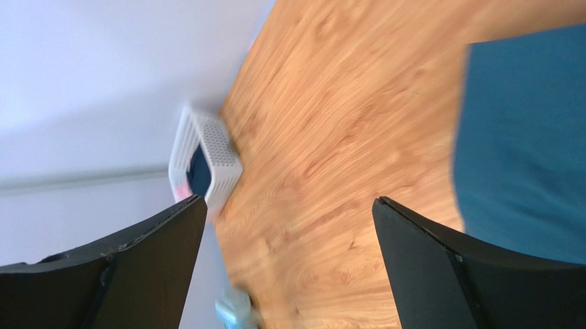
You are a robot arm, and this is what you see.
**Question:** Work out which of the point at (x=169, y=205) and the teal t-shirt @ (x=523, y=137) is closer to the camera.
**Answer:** the teal t-shirt @ (x=523, y=137)

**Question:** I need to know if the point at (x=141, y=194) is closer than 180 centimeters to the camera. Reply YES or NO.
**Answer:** YES

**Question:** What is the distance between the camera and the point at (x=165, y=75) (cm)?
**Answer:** 69.4 centimeters

